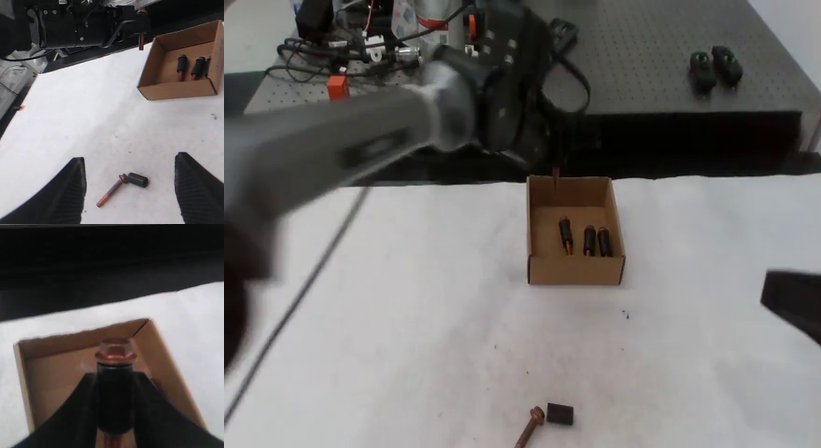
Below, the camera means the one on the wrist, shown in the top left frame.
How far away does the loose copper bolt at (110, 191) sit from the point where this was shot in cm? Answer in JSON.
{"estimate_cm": 41.5}
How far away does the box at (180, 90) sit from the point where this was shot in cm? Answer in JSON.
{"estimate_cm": 41.7}
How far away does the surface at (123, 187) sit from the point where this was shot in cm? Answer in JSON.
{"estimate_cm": 40.7}
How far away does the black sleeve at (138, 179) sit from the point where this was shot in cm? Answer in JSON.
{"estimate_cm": 38.5}
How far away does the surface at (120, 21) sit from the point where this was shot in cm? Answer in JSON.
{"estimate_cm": 34.7}
